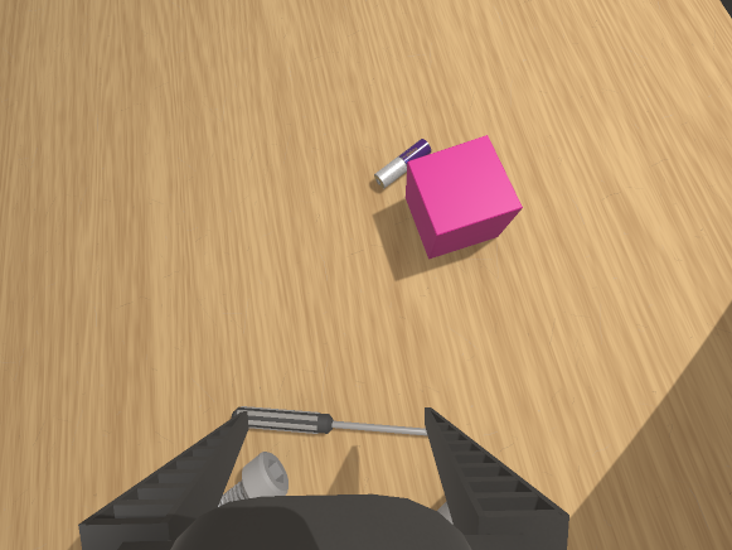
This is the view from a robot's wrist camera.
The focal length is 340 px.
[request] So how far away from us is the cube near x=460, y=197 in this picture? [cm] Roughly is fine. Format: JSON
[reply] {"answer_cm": 22}
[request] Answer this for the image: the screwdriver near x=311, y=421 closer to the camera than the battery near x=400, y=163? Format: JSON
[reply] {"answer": true}
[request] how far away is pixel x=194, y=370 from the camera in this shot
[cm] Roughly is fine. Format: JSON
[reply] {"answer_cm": 27}
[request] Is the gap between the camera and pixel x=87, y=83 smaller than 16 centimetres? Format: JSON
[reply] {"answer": false}
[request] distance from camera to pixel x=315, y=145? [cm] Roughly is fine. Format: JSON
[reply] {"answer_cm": 31}
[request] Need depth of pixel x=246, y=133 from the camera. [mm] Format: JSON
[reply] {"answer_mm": 315}
